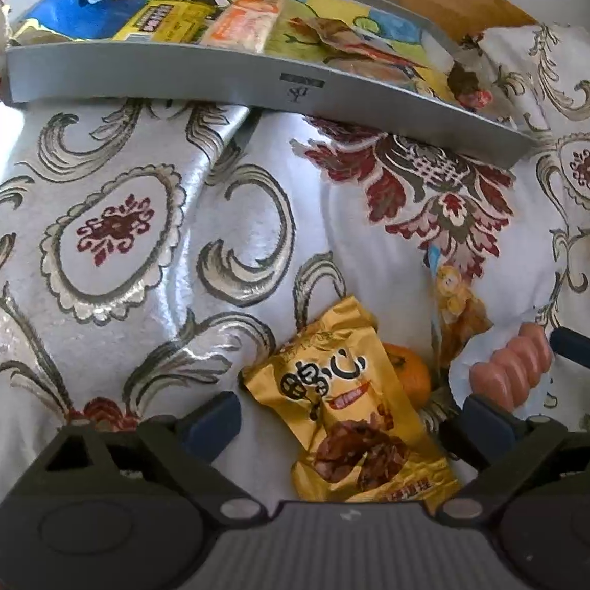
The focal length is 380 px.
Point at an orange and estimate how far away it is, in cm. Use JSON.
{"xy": [410, 373], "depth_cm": 16.6}
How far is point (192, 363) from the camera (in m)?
0.128
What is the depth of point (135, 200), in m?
0.138
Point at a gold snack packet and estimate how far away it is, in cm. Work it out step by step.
Position in the image: (349, 411)
Endpoints: (299, 451), (407, 395)
Span in pixels = sqrt((407 - 299)**2 + (451 - 395)**2) = 122 px
Real span ~ 5.0 cm
Distance from the camera = focal length * real span / span in pixels = 380 * 5.0 / 122 = 15.6 cm
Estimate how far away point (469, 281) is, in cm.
20.8
